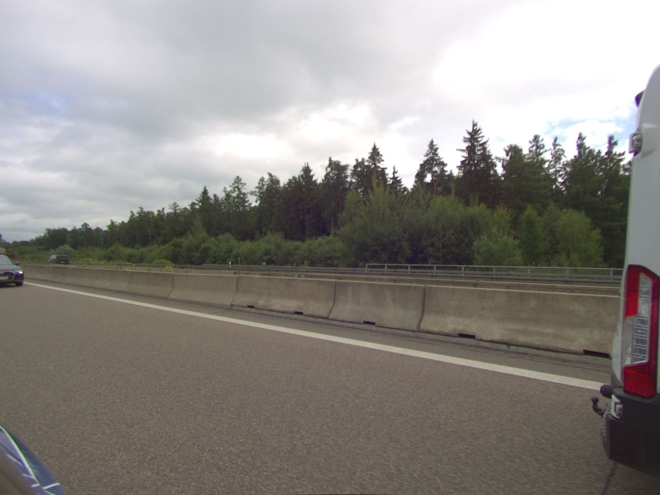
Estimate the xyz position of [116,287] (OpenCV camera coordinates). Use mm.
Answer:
(-8264, 1503, 16295)

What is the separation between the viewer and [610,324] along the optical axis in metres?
2.03

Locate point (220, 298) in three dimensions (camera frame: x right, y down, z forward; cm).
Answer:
(-294, 133, 1124)

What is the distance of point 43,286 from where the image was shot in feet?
69.5

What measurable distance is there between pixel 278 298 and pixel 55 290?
14.1 metres

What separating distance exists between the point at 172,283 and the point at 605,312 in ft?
42.7

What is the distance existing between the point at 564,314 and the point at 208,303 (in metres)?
10.4

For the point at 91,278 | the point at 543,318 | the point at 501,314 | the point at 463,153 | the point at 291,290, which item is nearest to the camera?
the point at 543,318

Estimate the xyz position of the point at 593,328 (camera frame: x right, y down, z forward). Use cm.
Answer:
(136, 41, 208)

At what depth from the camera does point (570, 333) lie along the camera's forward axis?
215 centimetres

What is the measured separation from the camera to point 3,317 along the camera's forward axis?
1063 cm

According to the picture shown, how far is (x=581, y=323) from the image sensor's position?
2104 millimetres

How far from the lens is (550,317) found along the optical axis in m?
2.22

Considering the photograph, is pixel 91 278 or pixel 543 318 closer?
pixel 543 318

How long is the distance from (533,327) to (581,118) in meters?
1.13

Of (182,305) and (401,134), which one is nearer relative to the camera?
(401,134)

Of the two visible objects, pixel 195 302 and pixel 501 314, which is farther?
pixel 195 302

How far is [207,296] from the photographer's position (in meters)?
11.8

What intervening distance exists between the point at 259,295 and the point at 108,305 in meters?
5.54

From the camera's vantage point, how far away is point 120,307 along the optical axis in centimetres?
1188

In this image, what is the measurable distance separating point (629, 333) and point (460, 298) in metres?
0.88

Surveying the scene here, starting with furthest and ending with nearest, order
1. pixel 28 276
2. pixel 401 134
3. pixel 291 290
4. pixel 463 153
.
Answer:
pixel 28 276 → pixel 291 290 → pixel 401 134 → pixel 463 153

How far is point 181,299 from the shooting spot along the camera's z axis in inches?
496
